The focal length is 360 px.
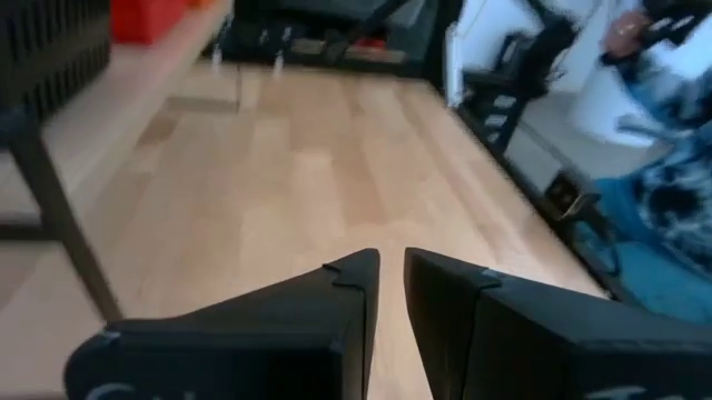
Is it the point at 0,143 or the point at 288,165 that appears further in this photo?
the point at 288,165

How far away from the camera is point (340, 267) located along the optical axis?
7.6 centimetres

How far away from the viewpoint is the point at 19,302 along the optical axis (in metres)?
0.220

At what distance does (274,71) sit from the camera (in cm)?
64.9

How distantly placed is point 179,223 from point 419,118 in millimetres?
425

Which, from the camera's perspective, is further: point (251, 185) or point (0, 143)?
point (251, 185)

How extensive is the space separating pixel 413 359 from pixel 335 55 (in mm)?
631

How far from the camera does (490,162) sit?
1.686 feet

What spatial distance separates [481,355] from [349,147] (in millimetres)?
418

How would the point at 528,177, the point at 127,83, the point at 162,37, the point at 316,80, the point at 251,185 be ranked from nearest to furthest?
the point at 127,83 < the point at 162,37 < the point at 251,185 < the point at 528,177 < the point at 316,80

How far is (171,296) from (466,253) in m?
0.244

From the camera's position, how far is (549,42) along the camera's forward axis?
2.596ft

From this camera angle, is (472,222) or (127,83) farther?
(472,222)

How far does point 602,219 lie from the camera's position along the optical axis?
369 millimetres

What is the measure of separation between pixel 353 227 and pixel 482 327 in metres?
0.272

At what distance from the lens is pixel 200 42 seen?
0.270 m

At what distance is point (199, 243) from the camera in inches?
10.98

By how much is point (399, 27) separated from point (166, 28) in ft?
2.396

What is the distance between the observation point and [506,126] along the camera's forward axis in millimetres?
861

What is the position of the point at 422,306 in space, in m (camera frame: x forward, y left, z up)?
(0.089, -0.016, -0.025)

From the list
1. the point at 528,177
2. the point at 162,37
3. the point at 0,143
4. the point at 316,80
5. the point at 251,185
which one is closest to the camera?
the point at 0,143

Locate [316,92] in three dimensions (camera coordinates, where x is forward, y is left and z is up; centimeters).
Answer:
(60.3, 7.1, 18.5)

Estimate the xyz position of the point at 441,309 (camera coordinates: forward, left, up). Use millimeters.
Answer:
(77, -18, -23)
